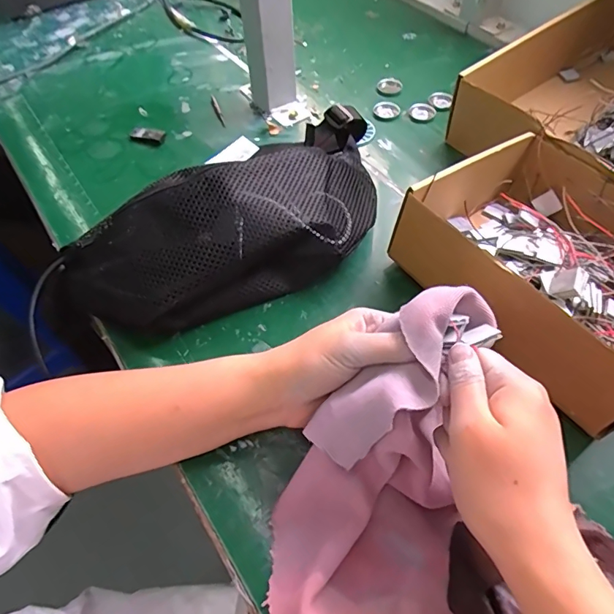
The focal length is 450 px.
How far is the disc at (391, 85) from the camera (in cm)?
57.5
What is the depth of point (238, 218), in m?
0.34
